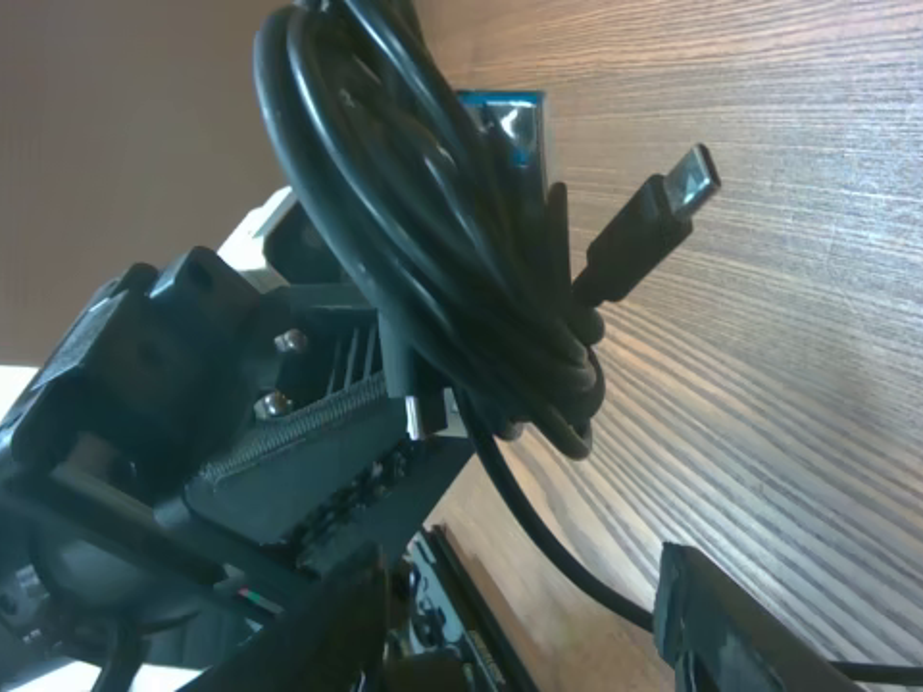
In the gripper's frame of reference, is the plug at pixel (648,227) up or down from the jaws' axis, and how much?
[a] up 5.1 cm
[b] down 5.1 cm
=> a
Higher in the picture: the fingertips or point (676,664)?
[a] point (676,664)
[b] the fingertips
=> b
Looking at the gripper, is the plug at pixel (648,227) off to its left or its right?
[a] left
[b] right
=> b
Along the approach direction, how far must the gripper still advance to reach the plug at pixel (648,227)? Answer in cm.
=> 1.0 cm
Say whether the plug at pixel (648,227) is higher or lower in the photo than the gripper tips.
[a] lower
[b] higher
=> b
